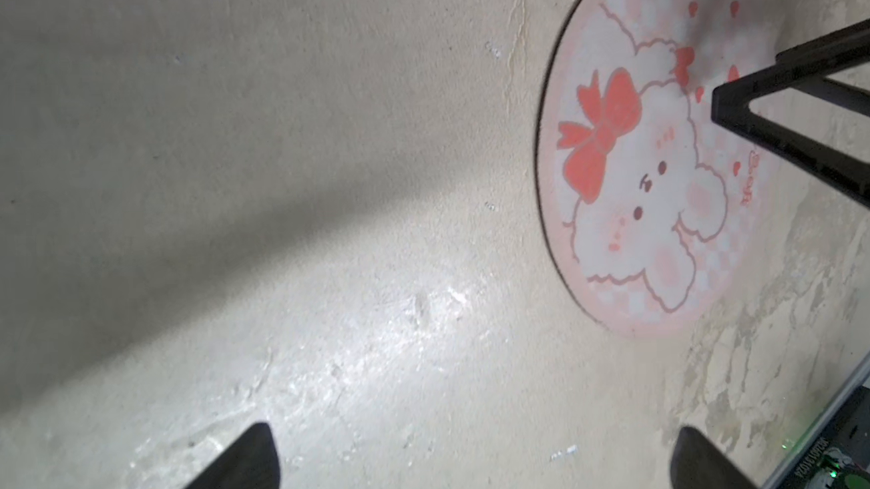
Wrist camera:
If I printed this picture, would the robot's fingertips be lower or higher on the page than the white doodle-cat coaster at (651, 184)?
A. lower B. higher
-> A. lower
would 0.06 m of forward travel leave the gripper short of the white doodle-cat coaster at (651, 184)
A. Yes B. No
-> A. Yes
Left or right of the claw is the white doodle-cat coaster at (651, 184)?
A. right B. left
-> A. right
